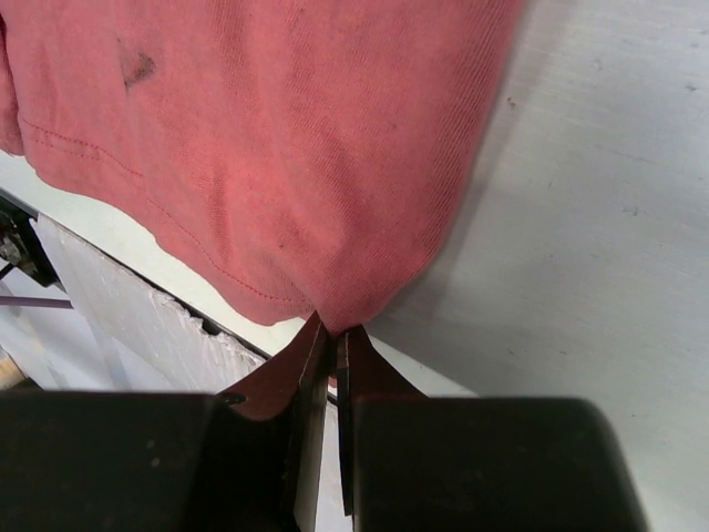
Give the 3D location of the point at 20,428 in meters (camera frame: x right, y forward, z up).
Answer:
(-0.026, 0.033, -0.012)

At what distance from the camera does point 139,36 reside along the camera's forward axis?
0.413ft

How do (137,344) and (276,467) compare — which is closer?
(276,467)

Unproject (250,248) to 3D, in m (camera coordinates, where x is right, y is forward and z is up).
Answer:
(-0.034, 0.140, 0.008)

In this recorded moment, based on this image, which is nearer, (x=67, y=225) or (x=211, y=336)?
(x=211, y=336)

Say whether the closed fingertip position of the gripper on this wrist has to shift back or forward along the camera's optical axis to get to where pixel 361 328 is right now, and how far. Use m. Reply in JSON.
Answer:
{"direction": "back", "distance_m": 0.023}

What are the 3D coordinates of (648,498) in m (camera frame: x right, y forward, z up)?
(0.082, 0.119, -0.063)

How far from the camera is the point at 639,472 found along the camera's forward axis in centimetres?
11.6

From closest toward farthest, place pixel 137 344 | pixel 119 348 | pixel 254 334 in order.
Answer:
pixel 254 334
pixel 137 344
pixel 119 348

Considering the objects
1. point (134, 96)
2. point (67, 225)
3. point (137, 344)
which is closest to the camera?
point (134, 96)

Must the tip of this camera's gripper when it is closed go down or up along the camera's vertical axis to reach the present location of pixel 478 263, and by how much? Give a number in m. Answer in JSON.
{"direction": "up", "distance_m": 0.019}

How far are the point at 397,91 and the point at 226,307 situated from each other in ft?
0.456

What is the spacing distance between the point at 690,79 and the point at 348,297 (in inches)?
3.44

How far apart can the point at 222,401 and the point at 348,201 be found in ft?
0.269

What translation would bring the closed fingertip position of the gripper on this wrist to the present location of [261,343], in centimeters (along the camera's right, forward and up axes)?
(-3.6, 5.0, -1.6)

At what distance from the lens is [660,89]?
2.84 inches

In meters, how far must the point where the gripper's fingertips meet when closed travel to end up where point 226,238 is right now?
0.047

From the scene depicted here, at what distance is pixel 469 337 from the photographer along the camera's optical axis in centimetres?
12.6

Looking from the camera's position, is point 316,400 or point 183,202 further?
point 183,202

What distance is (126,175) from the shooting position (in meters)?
0.174

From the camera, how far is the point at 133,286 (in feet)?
0.794

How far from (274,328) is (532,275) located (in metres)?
0.115

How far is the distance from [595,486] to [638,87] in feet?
0.233

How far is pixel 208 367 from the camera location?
0.246 meters

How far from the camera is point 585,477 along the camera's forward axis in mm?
31

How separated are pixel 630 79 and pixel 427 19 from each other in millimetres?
38

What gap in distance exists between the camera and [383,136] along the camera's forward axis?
3.92 inches
